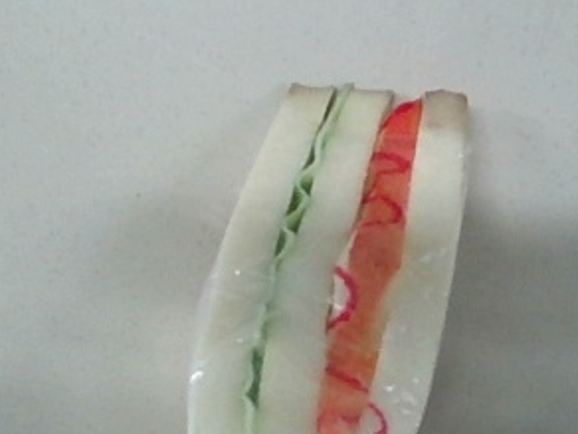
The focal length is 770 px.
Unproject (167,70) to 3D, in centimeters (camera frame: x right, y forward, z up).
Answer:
(-3.1, 20.4, 3.7)

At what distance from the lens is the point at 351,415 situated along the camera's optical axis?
134 mm

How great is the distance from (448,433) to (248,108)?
0.107 metres

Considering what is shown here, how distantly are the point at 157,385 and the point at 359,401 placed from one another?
99mm

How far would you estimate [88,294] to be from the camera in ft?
0.710

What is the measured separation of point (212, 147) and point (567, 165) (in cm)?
9.3

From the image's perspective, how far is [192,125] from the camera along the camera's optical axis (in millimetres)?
206

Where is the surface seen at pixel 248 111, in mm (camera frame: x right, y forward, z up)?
(-10, 204, 27)

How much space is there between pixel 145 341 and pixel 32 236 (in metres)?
0.042

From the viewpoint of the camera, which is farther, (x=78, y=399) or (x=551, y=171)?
(x=78, y=399)

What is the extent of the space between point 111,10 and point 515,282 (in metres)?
0.127

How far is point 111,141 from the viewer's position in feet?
0.684

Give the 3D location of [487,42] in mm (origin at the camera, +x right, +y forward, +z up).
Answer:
(50, 196, 44)

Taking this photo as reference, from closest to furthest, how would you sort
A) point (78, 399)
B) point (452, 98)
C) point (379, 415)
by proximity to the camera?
1. point (379, 415)
2. point (452, 98)
3. point (78, 399)

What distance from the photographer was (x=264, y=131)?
204 millimetres

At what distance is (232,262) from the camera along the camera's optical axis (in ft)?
0.507

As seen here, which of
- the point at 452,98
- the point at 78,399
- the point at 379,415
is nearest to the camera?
the point at 379,415

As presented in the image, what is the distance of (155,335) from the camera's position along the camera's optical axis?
217 millimetres

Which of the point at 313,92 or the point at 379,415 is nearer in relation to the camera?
the point at 379,415

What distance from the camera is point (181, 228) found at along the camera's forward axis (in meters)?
0.211

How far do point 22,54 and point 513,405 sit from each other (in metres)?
0.163

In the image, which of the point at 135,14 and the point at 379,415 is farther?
the point at 135,14

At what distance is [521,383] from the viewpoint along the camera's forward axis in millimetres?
210
